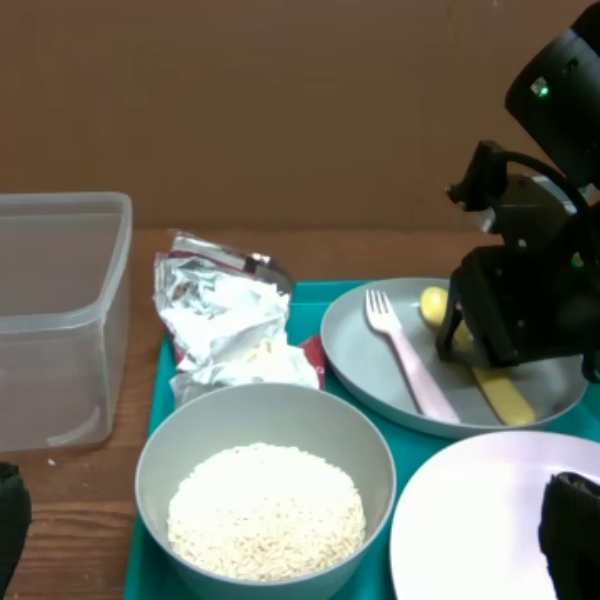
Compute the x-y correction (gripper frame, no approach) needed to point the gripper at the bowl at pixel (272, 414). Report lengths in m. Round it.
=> The sideways and vertical offset from the gripper's axis to the bowl at pixel (272, 414) is 0.01 metres left and 0.12 metres down.
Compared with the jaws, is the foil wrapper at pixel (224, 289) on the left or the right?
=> The foil wrapper at pixel (224, 289)? left.
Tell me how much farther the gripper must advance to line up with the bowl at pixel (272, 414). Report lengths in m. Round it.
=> About 0.17 metres along the axis.
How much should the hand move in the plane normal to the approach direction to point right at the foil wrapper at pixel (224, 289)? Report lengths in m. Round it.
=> It's 0.05 metres left and 0.09 metres down in the gripper's frame.
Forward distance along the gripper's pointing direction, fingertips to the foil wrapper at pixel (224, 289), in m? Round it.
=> Roughly 0.28 metres ahead of the tips.
